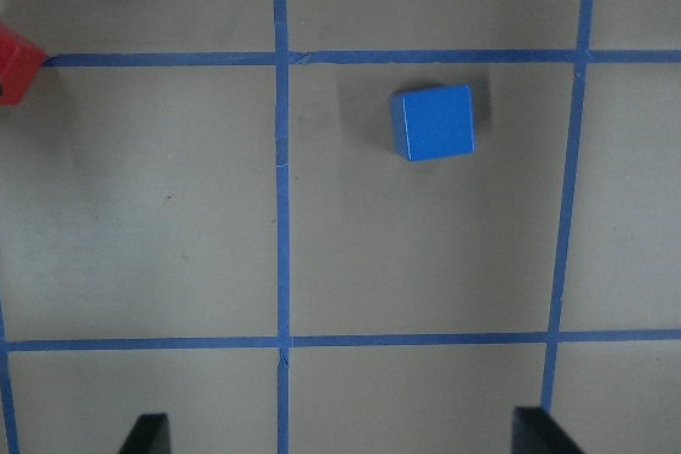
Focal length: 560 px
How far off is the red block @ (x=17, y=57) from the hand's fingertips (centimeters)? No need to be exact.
My estimate: 36 centimeters.
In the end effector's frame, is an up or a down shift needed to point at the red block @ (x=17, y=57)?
Shift up.
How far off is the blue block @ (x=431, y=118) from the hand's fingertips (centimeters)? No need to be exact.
My estimate: 29 centimeters.
